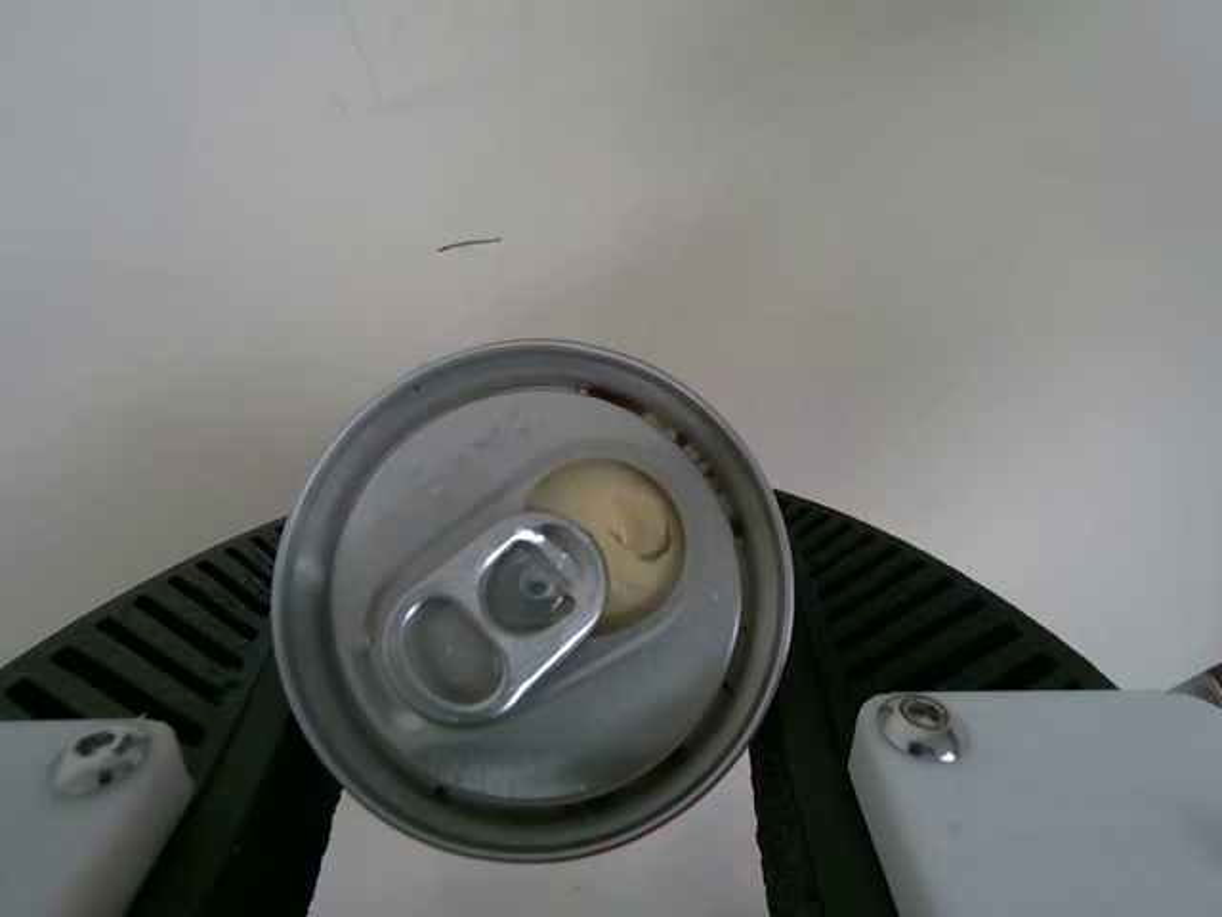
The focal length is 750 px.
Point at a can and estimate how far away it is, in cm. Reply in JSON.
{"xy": [464, 682], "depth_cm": 8.5}
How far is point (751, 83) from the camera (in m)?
0.29
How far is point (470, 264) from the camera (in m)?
0.26
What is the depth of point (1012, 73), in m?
0.31
